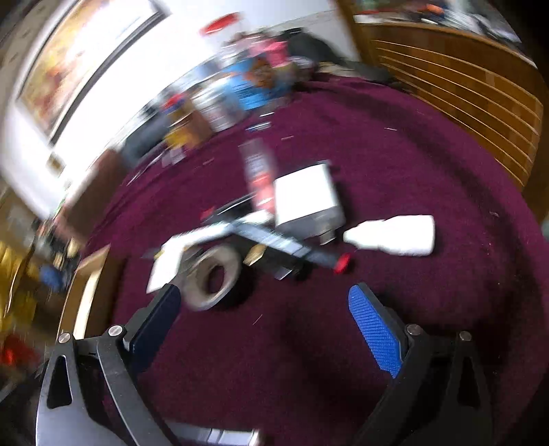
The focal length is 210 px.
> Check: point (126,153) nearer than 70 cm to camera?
No
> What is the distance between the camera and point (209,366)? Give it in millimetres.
I'd estimate 141 mm.
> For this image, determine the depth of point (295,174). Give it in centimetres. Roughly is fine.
19 cm from the camera.
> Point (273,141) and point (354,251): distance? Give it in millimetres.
roughly 220 mm
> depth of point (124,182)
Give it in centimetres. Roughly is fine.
The depth is 70 cm.
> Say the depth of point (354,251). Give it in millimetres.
It's about 148 mm away.
